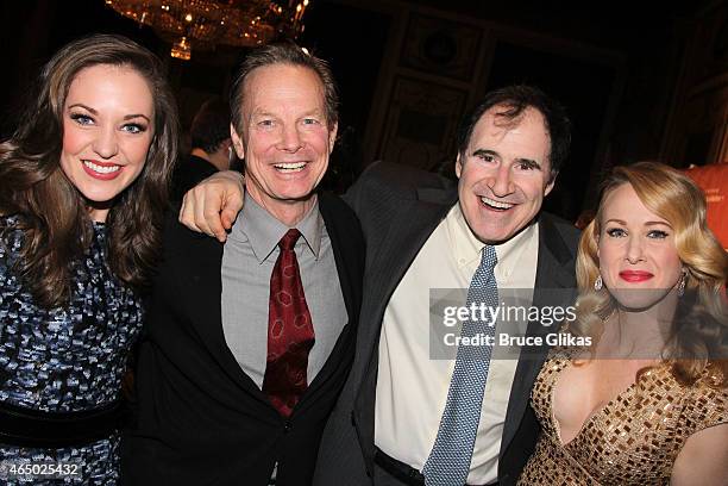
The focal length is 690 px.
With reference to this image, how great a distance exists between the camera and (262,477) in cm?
197

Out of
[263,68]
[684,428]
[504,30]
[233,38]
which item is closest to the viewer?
[684,428]

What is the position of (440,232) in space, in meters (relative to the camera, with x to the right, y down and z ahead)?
(0.26, -0.03, 2.31)

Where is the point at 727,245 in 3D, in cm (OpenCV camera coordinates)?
(154, 1, 293)

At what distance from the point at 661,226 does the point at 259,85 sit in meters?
1.24

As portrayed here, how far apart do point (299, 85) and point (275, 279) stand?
0.60 m

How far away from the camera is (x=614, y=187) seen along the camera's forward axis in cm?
205

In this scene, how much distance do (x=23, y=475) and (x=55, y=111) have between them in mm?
925

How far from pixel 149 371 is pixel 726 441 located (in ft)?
5.34

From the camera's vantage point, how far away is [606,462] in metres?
1.90

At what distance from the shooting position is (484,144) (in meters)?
2.17

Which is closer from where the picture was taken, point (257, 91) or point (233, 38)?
point (257, 91)

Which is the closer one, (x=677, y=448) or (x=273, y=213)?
(x=677, y=448)

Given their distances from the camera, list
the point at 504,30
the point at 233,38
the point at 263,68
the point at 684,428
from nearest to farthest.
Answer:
the point at 684,428 < the point at 263,68 < the point at 233,38 < the point at 504,30

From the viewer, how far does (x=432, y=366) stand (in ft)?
7.09

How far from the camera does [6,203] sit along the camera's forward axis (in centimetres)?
174

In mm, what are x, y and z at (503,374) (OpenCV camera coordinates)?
(434, 408, 2143)

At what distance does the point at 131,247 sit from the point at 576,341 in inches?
52.9

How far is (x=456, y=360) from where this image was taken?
214 cm

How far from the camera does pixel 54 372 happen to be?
175 cm

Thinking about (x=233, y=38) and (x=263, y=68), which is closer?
(x=263, y=68)

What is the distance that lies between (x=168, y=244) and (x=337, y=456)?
2.81 feet

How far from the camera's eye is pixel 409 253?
87.0 inches
